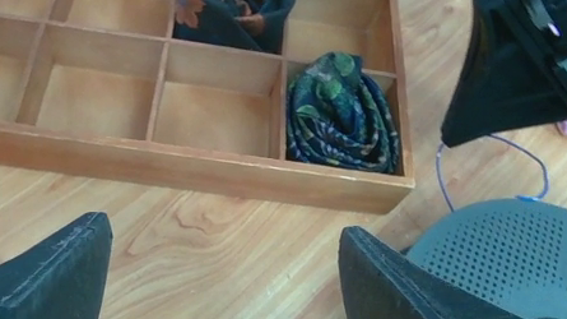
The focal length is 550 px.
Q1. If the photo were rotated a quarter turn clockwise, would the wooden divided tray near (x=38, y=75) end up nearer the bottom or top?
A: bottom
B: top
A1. B: top

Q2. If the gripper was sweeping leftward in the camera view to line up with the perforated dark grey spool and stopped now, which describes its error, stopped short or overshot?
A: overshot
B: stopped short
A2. A: overshot

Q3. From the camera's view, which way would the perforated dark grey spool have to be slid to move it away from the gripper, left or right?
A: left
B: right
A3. B: right

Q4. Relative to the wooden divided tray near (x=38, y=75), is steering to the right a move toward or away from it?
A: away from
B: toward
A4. A: away from

